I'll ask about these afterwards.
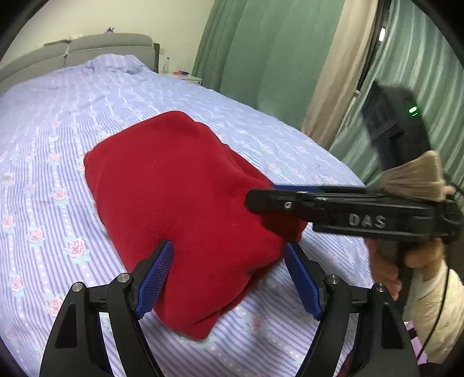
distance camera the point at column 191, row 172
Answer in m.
From the viewpoint of this photo, the point at column 191, row 172 is 0.160 m away.
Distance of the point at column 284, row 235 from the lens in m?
The camera is separated from the point at column 284, row 235 by 0.151 m.
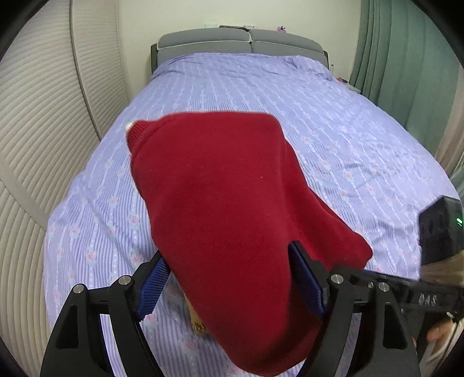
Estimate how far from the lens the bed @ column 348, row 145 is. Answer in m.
From the lens, the bed @ column 348, row 145 is about 0.413 m away.
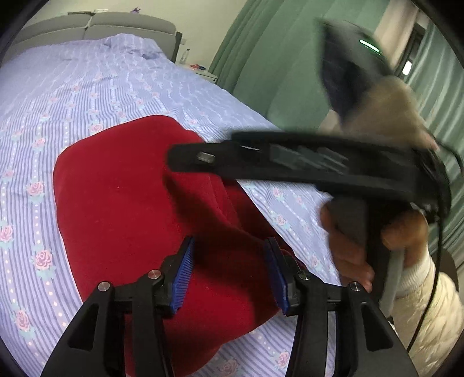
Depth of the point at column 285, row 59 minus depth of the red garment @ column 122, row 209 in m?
The offset in depth of the point at column 285, row 59 relative to the red garment @ column 122, row 209 is 0.932 m.
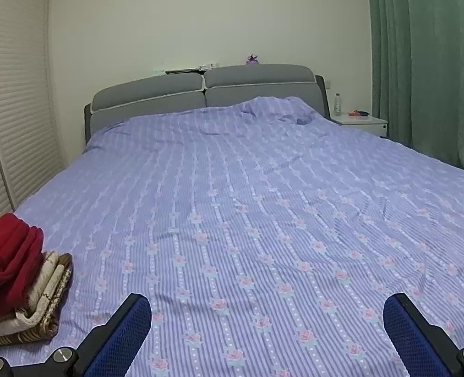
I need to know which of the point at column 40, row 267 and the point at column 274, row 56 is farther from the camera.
Checking the point at column 40, row 267 against the point at column 274, row 56, the farther from the camera turns out to be the point at column 274, row 56.
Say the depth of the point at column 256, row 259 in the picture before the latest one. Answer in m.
In camera coordinates, the point at column 256, row 259 in the picture before the latest one has a depth of 0.120 m.
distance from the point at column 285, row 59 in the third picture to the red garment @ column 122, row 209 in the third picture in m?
Measured point to point, the point at column 285, row 59 in the third picture and the red garment @ column 122, row 209 in the third picture are 1.539 m apart.
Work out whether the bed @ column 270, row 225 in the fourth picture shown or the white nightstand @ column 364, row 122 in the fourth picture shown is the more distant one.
When the bed @ column 270, row 225 in the fourth picture shown and the white nightstand @ column 364, row 122 in the fourth picture shown are compared by camera distance, the farther is the white nightstand.
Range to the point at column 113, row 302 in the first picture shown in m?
The point at column 113, row 302 in the first picture shown is at a depth of 0.055 m.
